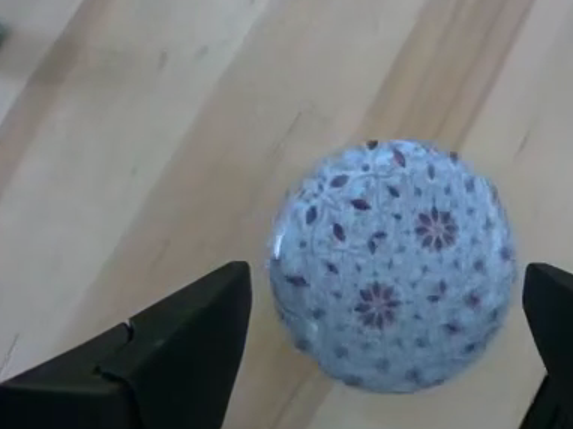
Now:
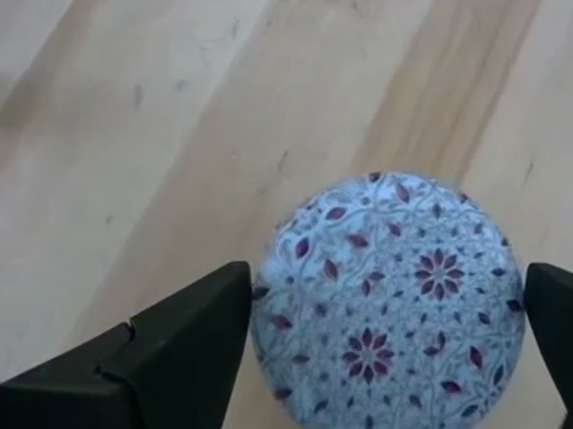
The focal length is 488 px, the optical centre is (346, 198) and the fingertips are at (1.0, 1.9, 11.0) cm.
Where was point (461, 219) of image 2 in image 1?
[453, 179]
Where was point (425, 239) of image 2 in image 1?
[422, 198]
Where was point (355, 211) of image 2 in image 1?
[357, 177]
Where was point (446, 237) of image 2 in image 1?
[440, 196]
